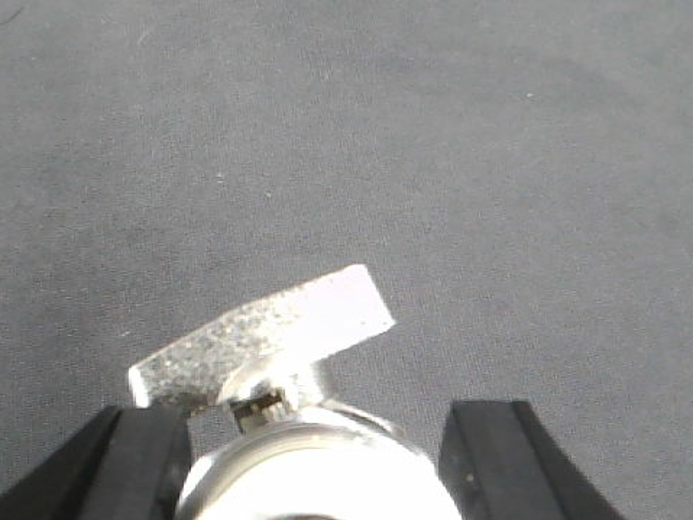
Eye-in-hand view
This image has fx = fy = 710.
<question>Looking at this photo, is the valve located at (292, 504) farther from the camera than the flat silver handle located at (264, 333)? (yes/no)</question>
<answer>No.</answer>
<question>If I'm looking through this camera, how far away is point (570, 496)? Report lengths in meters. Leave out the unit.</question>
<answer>0.091</answer>
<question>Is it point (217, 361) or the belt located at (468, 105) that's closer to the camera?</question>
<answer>point (217, 361)</answer>
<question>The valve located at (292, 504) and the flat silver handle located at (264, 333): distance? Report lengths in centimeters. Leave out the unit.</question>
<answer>4.1</answer>
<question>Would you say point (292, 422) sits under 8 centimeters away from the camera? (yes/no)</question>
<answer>No.</answer>
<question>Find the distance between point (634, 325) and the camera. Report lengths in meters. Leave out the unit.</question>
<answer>0.459</answer>
